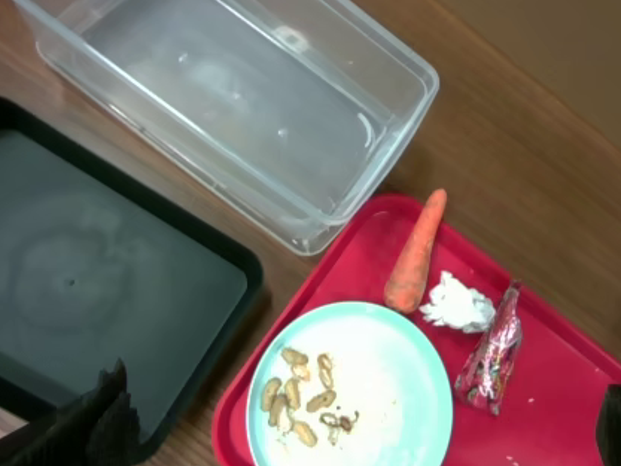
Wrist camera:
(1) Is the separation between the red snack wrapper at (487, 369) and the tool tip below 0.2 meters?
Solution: No.
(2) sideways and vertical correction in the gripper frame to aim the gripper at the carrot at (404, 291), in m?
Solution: Right: 0.034 meters, then down: 0.170 meters.
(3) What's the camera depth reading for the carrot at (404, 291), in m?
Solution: 0.451 meters.
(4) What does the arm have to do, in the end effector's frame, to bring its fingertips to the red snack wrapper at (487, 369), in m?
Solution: Right: 0.120 meters, then down: 0.257 meters, then forward: 0.305 meters.
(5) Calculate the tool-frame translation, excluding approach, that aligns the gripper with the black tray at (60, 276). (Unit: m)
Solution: Left: 0.250 meters, then down: 0.126 meters.
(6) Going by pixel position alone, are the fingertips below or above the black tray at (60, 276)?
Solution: Below.
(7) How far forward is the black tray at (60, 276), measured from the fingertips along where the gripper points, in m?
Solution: 0.266 meters.
